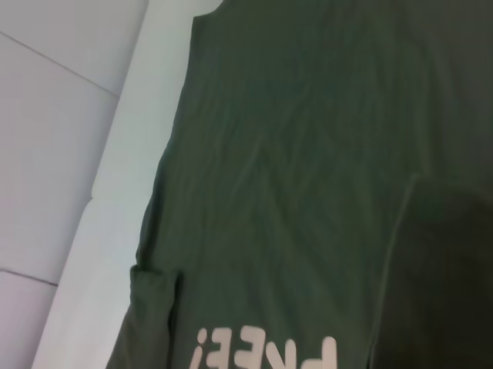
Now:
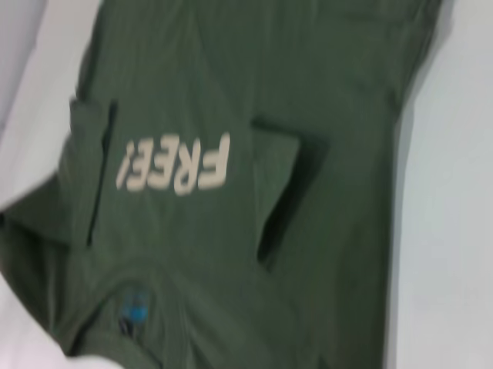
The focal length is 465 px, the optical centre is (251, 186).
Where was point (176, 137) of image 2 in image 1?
[261, 333]
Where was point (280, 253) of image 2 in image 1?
out of view
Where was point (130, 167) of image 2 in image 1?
[203, 363]
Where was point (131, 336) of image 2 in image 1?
out of view
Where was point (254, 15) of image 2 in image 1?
[348, 189]
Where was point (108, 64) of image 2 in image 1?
[171, 226]
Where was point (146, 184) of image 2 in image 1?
out of view
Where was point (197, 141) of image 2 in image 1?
[291, 342]
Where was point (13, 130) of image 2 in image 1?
[66, 288]
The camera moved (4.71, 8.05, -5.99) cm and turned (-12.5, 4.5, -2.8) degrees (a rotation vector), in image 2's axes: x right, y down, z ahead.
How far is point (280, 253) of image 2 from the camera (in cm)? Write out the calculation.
Same point in image 1: out of view, so can't triangulate
Depth by eye ≈ 32.7 cm
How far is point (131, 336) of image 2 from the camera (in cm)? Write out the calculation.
Same point in image 1: out of view, so can't triangulate
Depth by eye ≈ 41.6 cm
